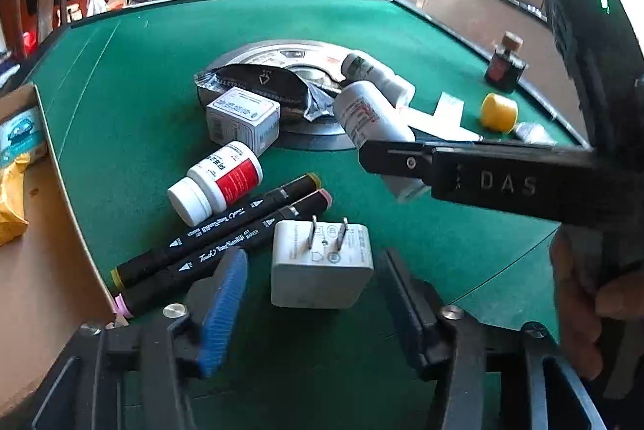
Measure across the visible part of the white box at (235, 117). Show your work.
True size ≈ 6.0 cm
Opposite edges: (205, 109), (279, 131)
Size in the image = sqrt((279 - 205)^2 + (131 - 109)^2) = 77 px
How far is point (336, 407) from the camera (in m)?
0.124
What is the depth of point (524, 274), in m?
0.182
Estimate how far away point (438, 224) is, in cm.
20.7
